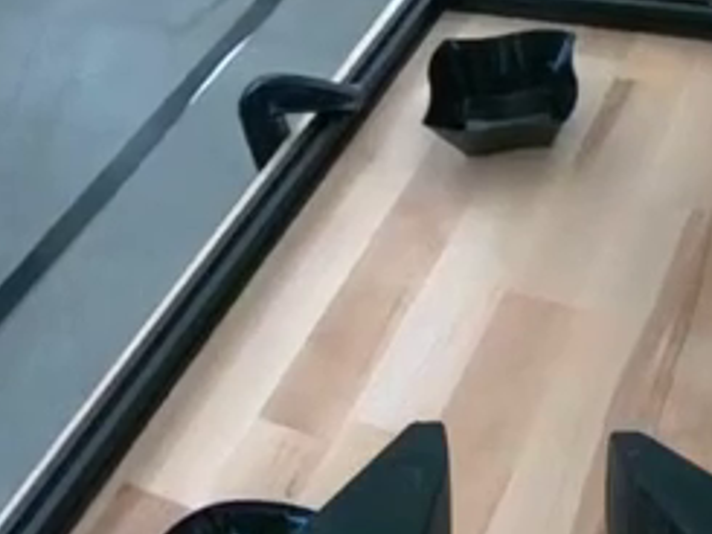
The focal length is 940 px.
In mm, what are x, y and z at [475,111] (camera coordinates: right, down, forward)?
(72, -91, 555)

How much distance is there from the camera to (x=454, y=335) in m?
0.474

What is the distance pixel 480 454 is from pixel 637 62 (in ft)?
0.961

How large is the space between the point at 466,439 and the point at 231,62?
1934 mm

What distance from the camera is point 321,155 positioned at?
0.581 m

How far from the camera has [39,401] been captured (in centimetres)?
166.7

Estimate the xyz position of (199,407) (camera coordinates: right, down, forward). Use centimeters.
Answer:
(-7.7, 7.2, 48.2)

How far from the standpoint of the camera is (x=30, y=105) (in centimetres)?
233.4

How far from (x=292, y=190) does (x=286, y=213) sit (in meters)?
0.016

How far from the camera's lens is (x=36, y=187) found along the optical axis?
2.103 m

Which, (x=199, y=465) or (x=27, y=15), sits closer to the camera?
(x=199, y=465)

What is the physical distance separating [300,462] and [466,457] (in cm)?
7.9

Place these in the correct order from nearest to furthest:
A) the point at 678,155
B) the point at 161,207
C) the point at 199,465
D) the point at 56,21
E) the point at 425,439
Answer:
the point at 425,439, the point at 199,465, the point at 678,155, the point at 161,207, the point at 56,21

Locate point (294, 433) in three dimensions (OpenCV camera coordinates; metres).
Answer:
(-0.028, 0.081, 0.457)

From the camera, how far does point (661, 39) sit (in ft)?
1.945

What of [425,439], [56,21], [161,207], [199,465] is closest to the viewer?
[425,439]

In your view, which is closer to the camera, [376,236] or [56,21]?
[376,236]

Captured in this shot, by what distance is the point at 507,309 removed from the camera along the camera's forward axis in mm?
478

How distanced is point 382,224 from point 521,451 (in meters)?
0.171

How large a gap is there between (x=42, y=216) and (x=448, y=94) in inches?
64.13

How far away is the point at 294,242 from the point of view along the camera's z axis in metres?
0.547

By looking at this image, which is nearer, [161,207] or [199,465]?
[199,465]

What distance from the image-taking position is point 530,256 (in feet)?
1.630
